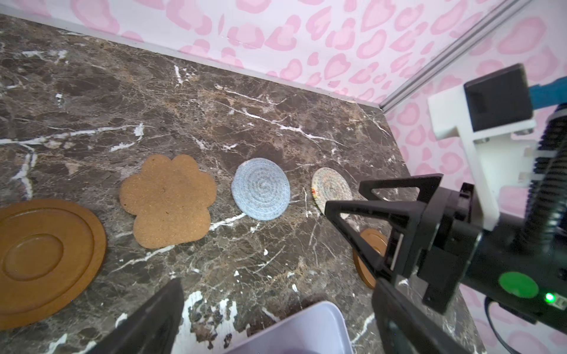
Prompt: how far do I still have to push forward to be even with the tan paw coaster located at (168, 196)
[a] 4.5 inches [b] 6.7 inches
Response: b

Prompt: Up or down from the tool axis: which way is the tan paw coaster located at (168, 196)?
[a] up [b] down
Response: b

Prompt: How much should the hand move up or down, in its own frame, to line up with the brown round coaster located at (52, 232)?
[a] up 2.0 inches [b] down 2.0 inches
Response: b

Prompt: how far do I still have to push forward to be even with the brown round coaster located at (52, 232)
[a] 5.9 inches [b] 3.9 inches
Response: b

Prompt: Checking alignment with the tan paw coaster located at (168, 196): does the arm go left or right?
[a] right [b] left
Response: b

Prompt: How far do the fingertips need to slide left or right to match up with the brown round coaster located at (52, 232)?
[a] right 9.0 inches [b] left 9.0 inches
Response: b

